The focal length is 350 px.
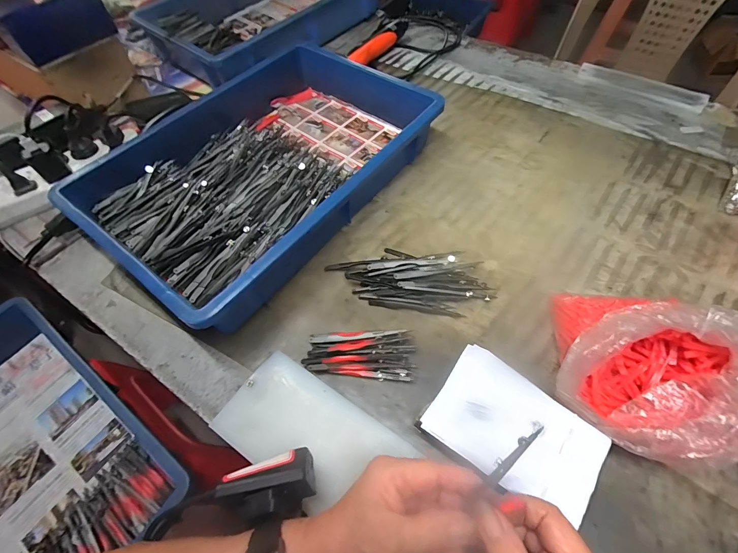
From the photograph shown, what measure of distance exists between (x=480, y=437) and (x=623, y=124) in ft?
1.79

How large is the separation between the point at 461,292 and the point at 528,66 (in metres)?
0.51

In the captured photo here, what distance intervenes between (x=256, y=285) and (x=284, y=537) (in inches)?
8.19

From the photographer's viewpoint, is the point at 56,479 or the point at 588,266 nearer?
the point at 588,266

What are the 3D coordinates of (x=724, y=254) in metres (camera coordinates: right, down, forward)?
(0.431, -0.026, 0.421)

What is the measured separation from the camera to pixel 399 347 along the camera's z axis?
14.17 inches

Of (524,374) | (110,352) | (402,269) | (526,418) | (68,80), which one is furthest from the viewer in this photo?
(110,352)

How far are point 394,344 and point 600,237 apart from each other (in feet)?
0.99

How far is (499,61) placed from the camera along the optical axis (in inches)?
25.38

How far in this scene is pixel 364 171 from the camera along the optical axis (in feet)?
1.32

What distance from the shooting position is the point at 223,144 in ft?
1.61

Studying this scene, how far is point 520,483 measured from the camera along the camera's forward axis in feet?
0.88

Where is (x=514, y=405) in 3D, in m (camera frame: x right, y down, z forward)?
(0.125, 0.112, 0.300)

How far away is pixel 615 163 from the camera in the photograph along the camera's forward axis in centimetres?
49.5

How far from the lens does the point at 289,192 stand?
42.3cm

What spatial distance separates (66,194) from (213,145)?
185 millimetres

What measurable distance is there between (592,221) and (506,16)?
5.462 ft

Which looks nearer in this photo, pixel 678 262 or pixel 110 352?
pixel 678 262

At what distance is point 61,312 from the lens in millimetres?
970

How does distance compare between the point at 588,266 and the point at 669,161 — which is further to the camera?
the point at 669,161

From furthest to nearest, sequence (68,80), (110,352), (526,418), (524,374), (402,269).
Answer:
(110,352) → (68,80) → (402,269) → (524,374) → (526,418)

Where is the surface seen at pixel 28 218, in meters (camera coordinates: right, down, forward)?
(-0.464, -0.078, 0.472)

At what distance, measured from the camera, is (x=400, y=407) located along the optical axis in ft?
1.12
